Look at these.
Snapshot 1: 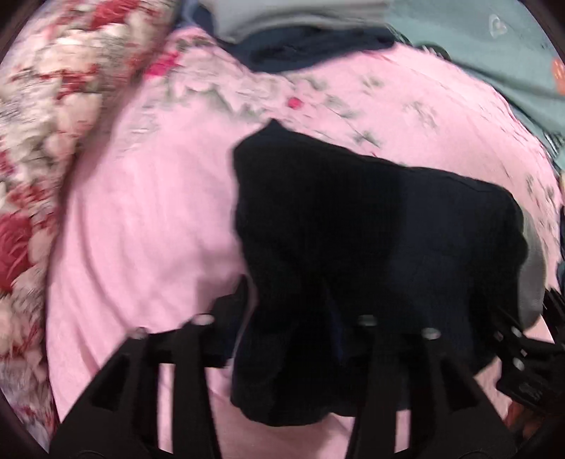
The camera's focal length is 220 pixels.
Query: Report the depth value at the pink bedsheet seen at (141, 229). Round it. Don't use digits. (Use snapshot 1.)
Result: six inches
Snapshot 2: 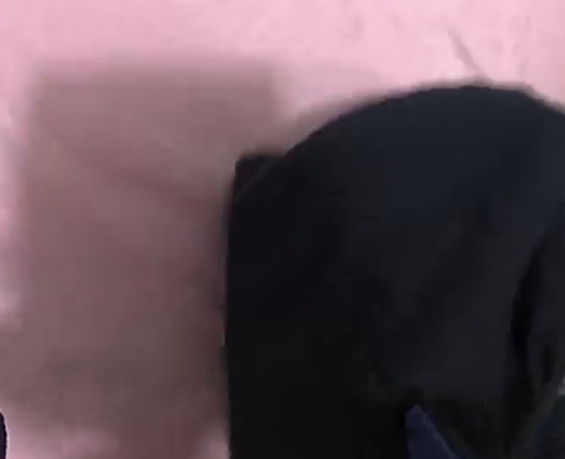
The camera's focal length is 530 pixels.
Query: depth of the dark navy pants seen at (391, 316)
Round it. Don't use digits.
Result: five inches
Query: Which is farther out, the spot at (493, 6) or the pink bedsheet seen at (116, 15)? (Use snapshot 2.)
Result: the spot at (493, 6)
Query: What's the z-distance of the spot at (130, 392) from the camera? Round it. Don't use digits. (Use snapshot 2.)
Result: six inches
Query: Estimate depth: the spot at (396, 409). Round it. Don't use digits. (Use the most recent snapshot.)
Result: five inches
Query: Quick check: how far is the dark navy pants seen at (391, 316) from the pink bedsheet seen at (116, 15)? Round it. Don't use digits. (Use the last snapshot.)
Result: six inches
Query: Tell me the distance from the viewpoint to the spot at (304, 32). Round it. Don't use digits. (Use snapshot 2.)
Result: nine inches
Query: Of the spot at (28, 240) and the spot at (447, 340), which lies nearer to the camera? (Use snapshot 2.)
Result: the spot at (447, 340)
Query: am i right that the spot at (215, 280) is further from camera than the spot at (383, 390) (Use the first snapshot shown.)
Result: yep
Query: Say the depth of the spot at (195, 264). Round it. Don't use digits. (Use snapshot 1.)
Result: five inches
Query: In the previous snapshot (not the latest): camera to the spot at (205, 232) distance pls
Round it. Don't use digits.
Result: six inches
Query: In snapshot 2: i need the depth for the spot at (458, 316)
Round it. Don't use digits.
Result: five inches
